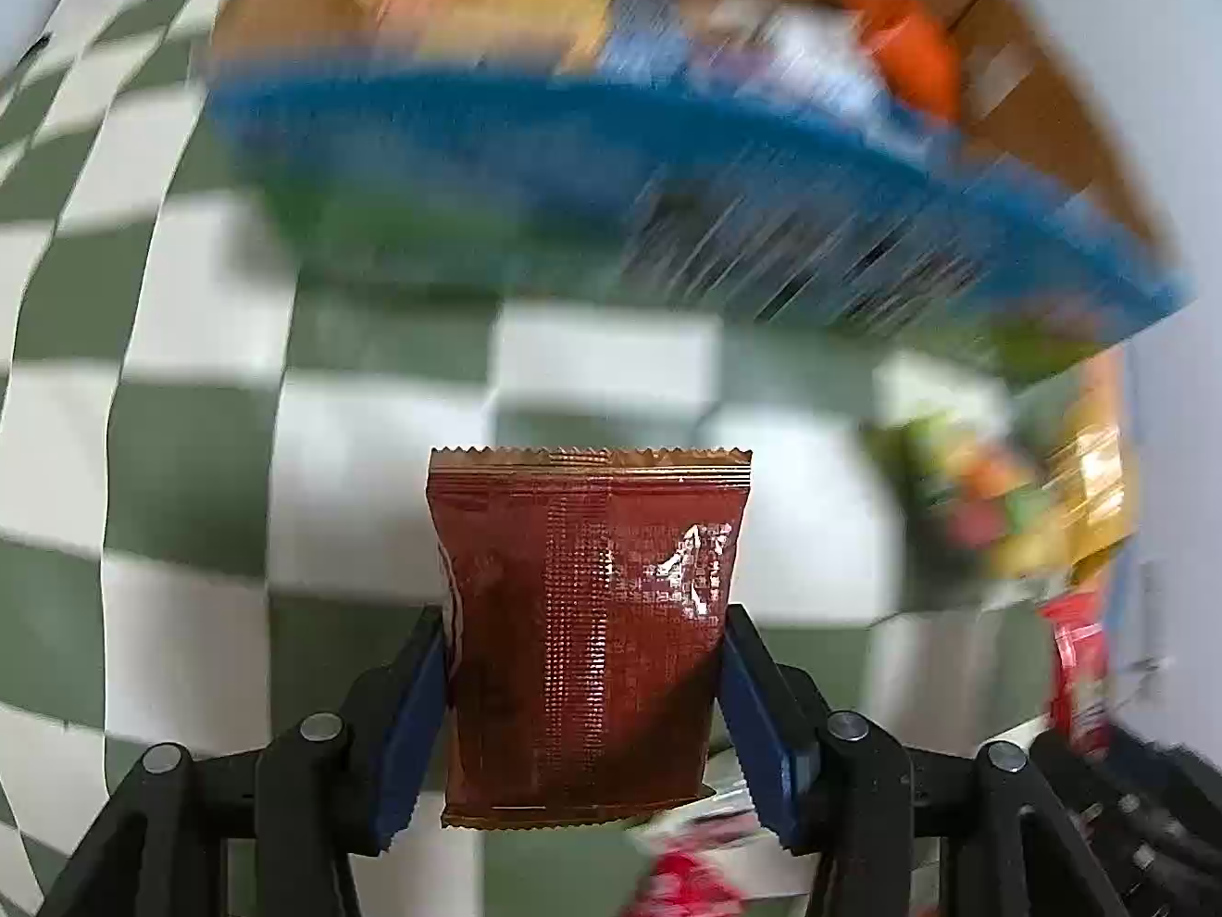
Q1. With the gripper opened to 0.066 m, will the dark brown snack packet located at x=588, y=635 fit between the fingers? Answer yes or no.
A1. Yes.

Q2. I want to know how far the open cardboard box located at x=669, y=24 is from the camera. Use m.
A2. About 0.196 m.

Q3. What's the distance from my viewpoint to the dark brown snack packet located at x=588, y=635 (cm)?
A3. About 10.4 cm.

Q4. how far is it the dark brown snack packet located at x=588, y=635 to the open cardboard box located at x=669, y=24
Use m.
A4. About 0.255 m.

